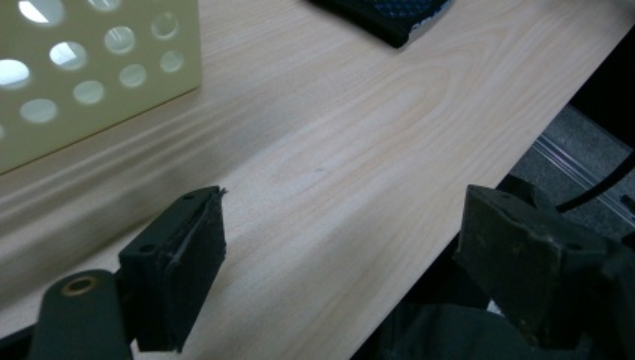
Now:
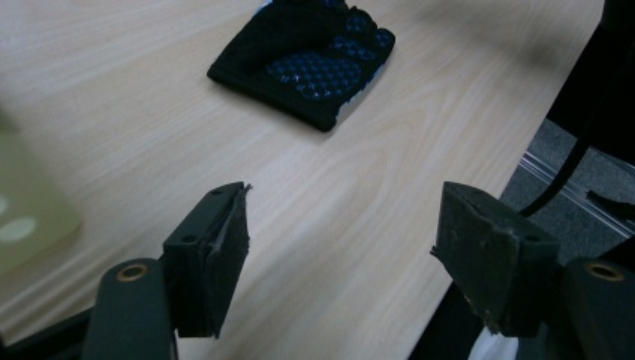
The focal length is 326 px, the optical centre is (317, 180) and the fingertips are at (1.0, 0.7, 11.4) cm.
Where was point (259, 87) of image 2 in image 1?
[343, 2]
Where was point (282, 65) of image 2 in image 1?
out of view
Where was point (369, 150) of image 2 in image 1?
[435, 67]
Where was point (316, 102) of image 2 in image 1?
[392, 19]
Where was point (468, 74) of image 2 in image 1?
[527, 21]
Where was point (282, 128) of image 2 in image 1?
[360, 39]
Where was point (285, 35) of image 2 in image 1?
out of view
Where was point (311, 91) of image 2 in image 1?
[387, 10]
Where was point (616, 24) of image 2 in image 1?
out of view
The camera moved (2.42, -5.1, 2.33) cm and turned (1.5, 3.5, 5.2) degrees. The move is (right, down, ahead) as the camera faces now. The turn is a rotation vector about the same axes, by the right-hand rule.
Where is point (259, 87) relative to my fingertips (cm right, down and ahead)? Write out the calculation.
In image 1: (343, 2)
Lens distortion: small
With the camera's turn undone = (343, 2) rotated by (-1.5, -3.5, -5.2) degrees = (307, 12)
Parallax in y = 12 − 87 = -75 px
Pixels from centre = 12 − 180 = -168 px
Depth = (focal length × move down − pixels from centre × move ahead) ÷ parallax = (326 × (-5.1) − (-168) × 2.33) ÷ (-75) = (-1662.6 − (-391.44)) ÷ (-75) = -1271.16 ÷ (-75) = 16.9 cm
Right of the camera = (x − centre x) × depth ÷ focal length = (259 − 317) × 16.9 ÷ 326 = -3.0 cm
Down from the camera = (y − centre y) × depth ÷ focal length = (87 − 180) × 16.9 ÷ 326 = -4.8 cm
Offset = (right, down, depth) − fingertips = (-3.0, -4.8, 16.9) − (1.0, 0.7, 11.4) = (-4.0, -5.5, 5.5) cm
Is that point where the fingertips would close? no
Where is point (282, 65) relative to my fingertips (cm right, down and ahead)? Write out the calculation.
In image 1: out of view, so can't triangulate
Depth by eye ≈ 17.7 cm
Right of the camera = (x − centre x) × depth ÷ focal length = (282 − 317) × 17.7 ÷ 326 = -1.9 cm
Down from the camera = (y − centre y) × depth ÷ focal length = (65 − 180) × 17.7 ÷ 326 = -6.2 cm
Offset = (right, down, depth) − fingertips = (-1.9, -6.2, 17.7) − (1.0, 0.7, 11.4) = (-2.9, -6.9, 6.3) cm
Is that point where the fingertips would close? no
